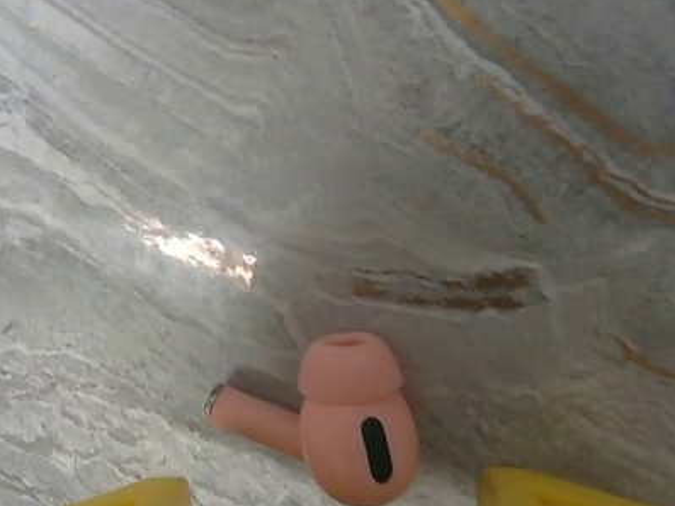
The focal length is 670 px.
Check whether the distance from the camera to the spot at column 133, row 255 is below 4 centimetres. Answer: No.
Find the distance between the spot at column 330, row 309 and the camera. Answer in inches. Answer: 3.6 inches.
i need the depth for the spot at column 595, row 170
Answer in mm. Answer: 75 millimetres.
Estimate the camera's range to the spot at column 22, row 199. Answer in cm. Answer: 10.2 centimetres.
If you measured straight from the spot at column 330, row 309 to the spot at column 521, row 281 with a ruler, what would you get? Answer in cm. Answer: 2.6 centimetres.
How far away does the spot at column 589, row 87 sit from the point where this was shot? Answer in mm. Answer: 73 millimetres.
